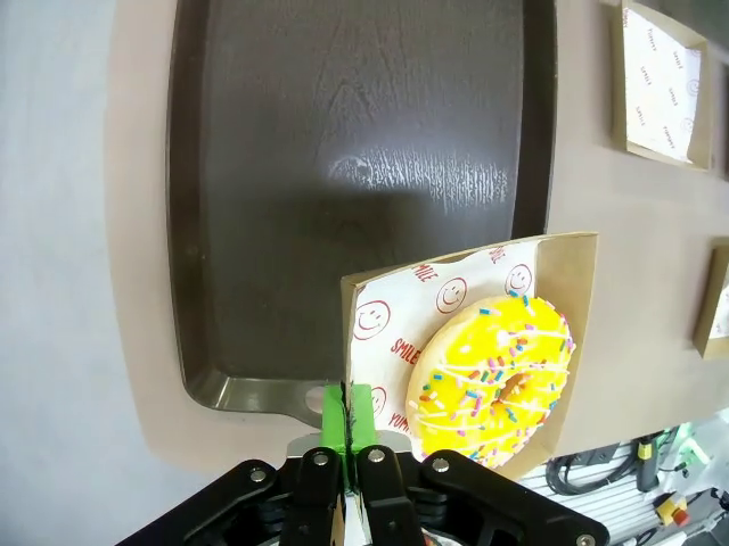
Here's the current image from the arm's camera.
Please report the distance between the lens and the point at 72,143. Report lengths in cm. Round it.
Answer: Estimated at 32 centimetres.
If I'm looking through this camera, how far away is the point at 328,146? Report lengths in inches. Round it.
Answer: Around 12 inches.
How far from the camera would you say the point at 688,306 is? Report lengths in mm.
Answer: It's about 382 millimetres away.
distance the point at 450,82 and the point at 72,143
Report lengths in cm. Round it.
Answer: Estimated: 35 centimetres.
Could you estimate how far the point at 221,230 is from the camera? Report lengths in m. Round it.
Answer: Roughly 0.31 metres.
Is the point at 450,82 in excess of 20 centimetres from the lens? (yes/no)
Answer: Yes
